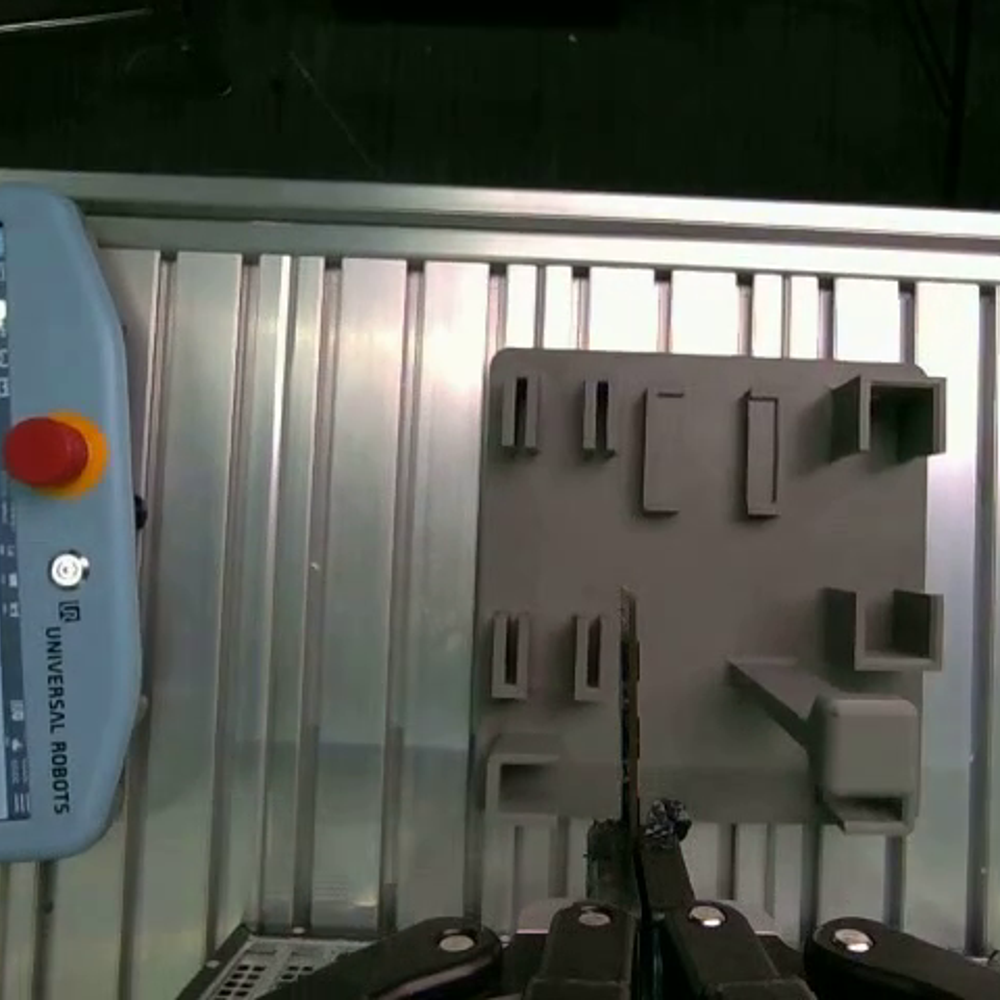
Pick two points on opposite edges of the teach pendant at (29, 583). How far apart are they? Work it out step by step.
True size ≈ 29.1 cm
Opposite edges: (29, 186), (29, 861)
Apparent size = 861 − 186 = 675 px
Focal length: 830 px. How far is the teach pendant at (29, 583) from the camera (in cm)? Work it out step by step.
Depth = focal length × true size / apparent size = 830 × 29.1 / 675 = 35.8 cm
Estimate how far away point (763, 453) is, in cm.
37.8
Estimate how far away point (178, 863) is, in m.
0.382
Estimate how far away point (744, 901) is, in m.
0.385
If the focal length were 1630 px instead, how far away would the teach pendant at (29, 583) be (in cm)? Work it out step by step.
Depth = focal length × true size / apparent size = 1630 × 29.1 / 675 = 70.3 cm
